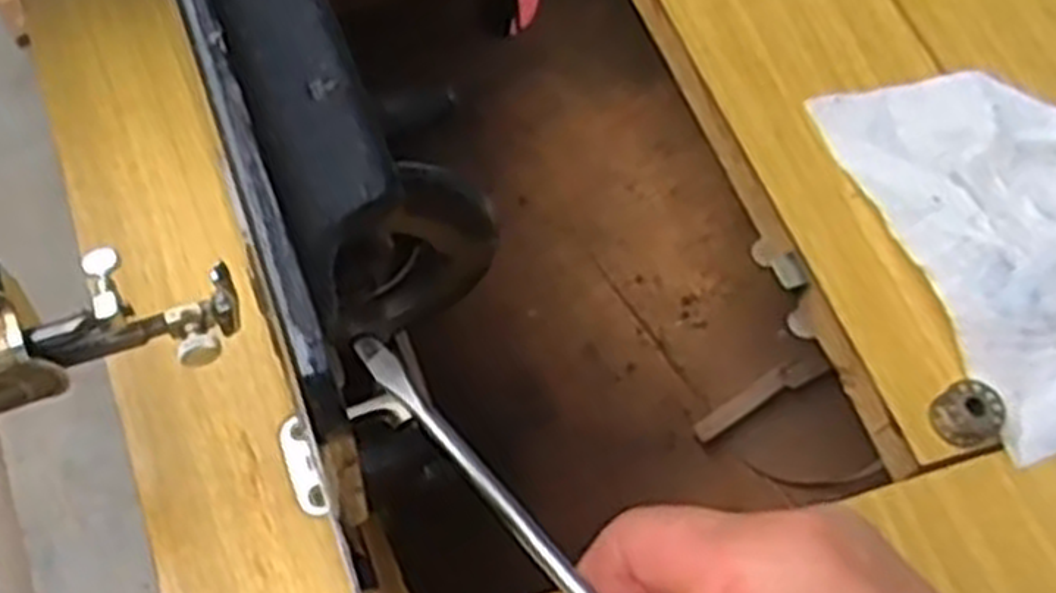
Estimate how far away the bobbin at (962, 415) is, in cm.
38.6
